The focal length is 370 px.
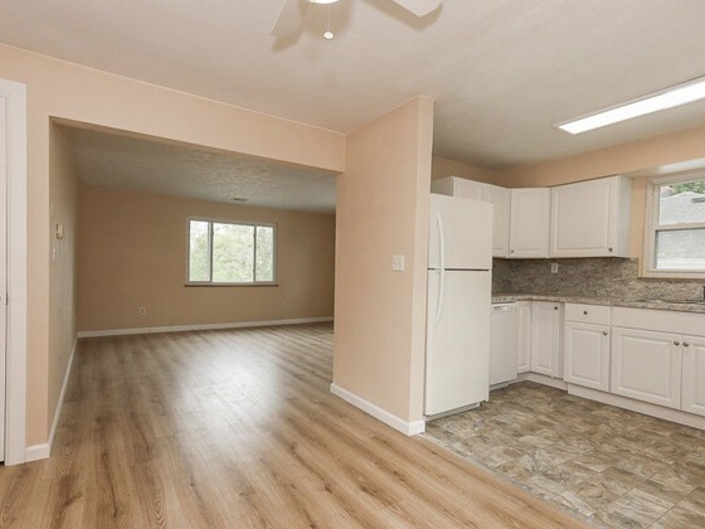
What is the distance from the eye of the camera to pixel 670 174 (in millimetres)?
3584

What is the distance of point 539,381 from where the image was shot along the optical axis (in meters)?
4.03

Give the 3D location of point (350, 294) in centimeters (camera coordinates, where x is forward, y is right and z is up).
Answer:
(333, -2, -27)

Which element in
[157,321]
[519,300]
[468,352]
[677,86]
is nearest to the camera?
[677,86]

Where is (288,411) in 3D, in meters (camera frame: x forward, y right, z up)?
(3.01, -0.53, -1.21)

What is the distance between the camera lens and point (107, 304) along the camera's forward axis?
590cm

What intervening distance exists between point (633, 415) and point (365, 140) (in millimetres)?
3242

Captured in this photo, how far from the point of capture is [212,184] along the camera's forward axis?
5411mm

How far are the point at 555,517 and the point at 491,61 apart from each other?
245 centimetres

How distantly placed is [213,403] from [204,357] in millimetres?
1782

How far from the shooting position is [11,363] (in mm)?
2043

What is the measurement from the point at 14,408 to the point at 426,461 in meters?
2.47

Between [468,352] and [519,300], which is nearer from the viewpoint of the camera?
[468,352]

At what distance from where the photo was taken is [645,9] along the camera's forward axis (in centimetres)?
175

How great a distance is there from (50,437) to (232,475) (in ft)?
4.13

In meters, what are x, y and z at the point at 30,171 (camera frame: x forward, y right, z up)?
(2.09, -1.92, 0.55)

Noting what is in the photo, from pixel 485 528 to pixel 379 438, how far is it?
959 millimetres

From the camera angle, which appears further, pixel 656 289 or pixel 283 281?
pixel 283 281

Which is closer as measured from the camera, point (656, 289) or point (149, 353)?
point (656, 289)

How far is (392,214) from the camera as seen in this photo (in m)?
2.87

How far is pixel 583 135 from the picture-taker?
131 inches

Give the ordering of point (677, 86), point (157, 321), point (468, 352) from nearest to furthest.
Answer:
point (677, 86) → point (468, 352) → point (157, 321)

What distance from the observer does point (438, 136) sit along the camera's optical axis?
136 inches
